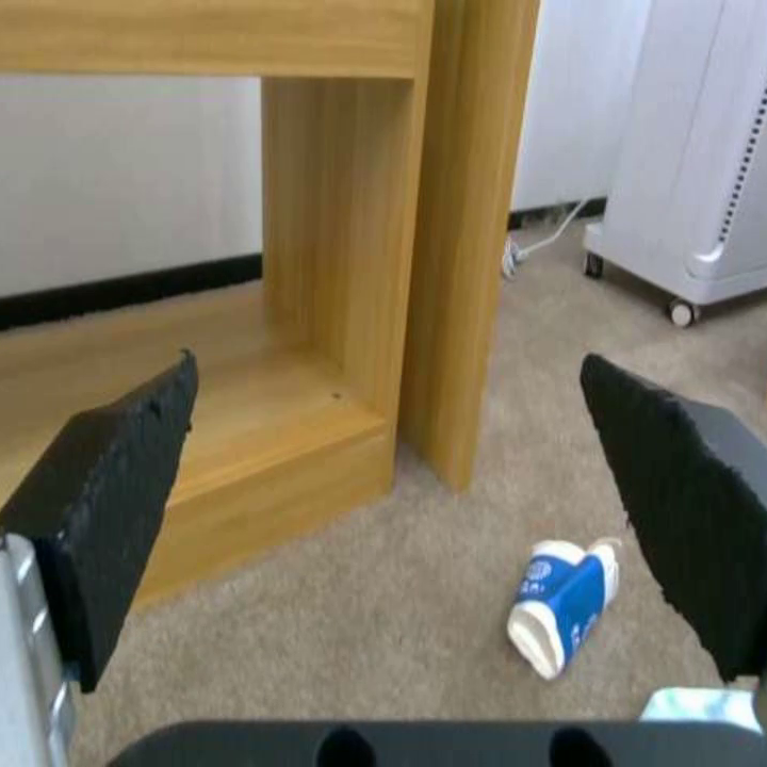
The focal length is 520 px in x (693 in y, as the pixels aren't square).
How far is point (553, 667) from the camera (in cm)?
50.6
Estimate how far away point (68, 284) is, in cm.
100.3
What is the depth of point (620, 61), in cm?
167.5
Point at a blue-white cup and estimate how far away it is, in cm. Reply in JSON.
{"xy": [565, 606], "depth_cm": 51.0}
